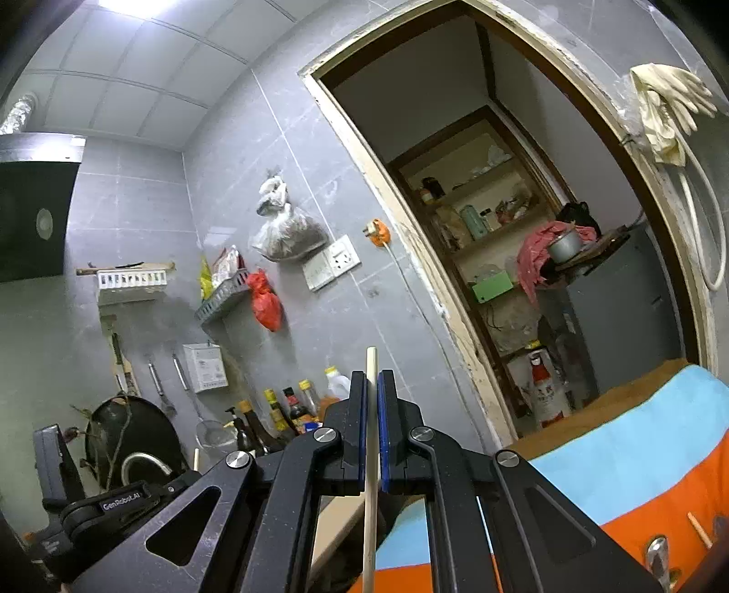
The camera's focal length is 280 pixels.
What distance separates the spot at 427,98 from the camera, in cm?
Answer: About 152.8 cm.
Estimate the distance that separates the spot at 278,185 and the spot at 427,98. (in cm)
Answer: About 150.3 cm.
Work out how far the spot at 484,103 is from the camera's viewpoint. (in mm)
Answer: About 1506 mm.
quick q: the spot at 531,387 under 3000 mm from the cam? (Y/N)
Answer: Y.
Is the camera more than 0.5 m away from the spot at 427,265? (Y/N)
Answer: Y.
